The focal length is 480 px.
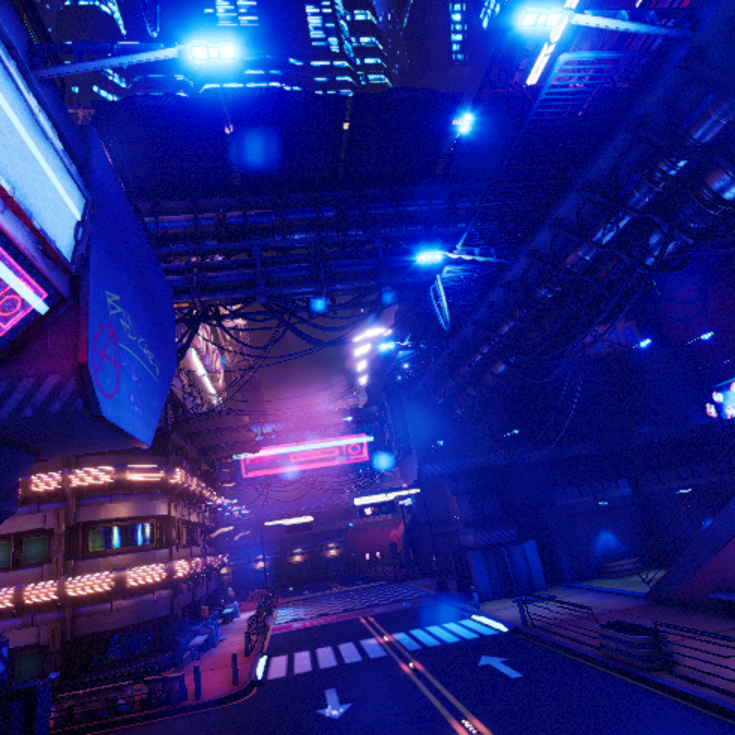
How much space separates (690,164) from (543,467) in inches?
962

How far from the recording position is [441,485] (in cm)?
4882

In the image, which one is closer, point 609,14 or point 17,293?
point 17,293

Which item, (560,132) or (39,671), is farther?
(39,671)

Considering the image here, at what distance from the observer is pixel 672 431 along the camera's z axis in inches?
1266

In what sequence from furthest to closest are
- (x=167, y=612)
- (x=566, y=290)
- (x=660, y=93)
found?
(x=167, y=612) > (x=566, y=290) > (x=660, y=93)

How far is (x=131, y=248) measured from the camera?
38.8ft

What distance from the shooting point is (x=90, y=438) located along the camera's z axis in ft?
33.0

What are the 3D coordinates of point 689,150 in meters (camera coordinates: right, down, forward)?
(6.49, -4.39, 10.07)

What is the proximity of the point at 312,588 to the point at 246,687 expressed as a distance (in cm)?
3621

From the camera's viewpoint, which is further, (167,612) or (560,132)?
(167,612)

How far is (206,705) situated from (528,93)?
80.2 ft

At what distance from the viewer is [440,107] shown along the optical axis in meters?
18.2

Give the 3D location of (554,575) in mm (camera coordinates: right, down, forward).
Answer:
(11161, 12482, 29289)

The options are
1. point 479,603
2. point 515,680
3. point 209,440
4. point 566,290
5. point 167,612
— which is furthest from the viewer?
point 209,440

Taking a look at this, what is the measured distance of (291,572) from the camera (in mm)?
65769

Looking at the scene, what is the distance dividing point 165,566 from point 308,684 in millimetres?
9489

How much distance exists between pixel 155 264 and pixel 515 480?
1016 inches

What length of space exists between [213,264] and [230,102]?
252 inches

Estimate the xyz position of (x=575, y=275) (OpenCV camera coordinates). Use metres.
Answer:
(5.90, -2.64, 14.03)

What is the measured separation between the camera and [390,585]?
141 ft

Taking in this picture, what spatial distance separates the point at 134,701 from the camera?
53.1 feet

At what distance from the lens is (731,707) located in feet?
34.2
